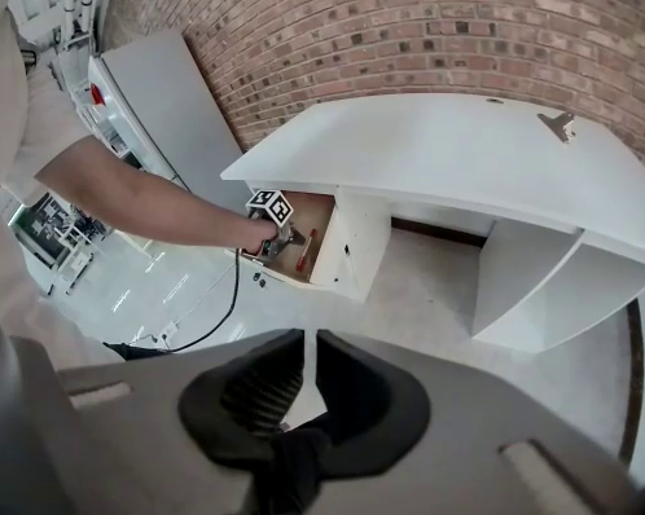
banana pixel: not found
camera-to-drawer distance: 54.6 centimetres
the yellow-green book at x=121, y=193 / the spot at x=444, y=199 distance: not visible
